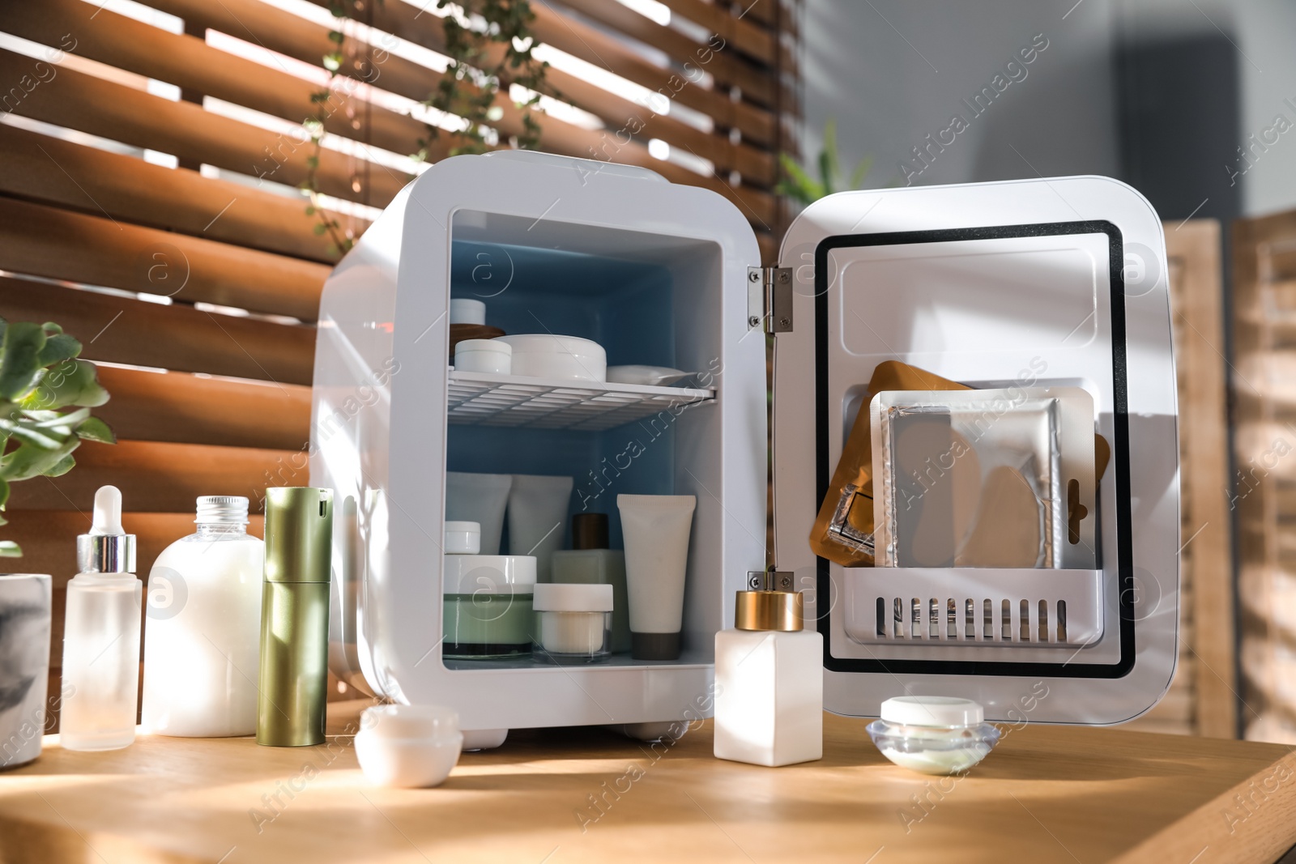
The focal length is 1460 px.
Determine the physical width of the silver foil sheet mask packet at (984,478).
That'd be about 10.3 centimeters.

For the white square bottle at (770,683), is its width over 2 centimeters? (Y/N)
Y

How wide is the gold metallic pump bottle at (296,615), for grasping purposes?
Approximately 3.0 centimeters.

For this image, determine the depth of the silver foil sheet mask packet at (984,478).
Roughly 68.0 centimeters.

How long is the white cream tube at (656,570) from one end to the other?
Around 8.1 centimeters, longest side.

What would the white square bottle at (770,683) measure tip to tip?
It's 8.3 centimeters long.

